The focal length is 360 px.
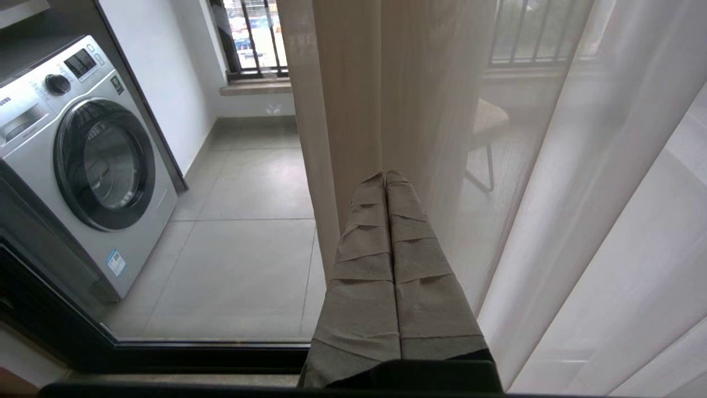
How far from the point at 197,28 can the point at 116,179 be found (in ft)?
3.279

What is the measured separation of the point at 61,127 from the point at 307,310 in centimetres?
98.4

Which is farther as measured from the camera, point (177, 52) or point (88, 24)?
point (177, 52)

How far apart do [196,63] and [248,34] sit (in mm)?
328

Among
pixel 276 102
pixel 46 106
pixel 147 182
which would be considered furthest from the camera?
pixel 276 102

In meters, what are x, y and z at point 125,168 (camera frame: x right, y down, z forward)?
(-0.889, -0.140, 1.373)

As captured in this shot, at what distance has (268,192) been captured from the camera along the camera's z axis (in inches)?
70.40

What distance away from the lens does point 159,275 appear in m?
1.482

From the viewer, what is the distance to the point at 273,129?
214.9 cm

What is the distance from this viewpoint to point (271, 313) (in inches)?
52.60

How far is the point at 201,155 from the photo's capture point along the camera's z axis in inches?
78.06

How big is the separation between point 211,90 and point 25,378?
1.583m

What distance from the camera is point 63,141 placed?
3.562 ft

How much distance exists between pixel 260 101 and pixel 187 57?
17.24 inches

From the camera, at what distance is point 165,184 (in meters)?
1.630

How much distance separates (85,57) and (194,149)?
75.2 centimetres

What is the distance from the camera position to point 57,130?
3.512ft

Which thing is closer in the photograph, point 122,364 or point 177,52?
point 122,364

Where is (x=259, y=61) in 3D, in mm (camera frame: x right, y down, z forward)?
(-564, -839, 2093)

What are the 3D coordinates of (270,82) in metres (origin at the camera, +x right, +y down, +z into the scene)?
(-0.500, -0.715, 2.083)

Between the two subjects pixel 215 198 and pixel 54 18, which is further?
pixel 215 198

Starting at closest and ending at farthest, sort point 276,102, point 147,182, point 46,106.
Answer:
point 46,106 < point 147,182 < point 276,102

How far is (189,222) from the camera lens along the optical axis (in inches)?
66.23
